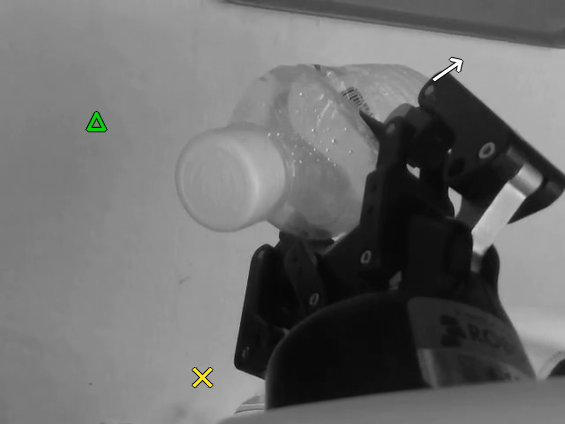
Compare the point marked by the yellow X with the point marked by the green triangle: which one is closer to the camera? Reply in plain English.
Measured from the camera, the closer of the point marked by the yellow X and the point marked by the green triangle is the point marked by the green triangle.
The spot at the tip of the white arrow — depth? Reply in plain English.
In this image, the depth of the spot at the tip of the white arrow is roughly 19.6 inches.
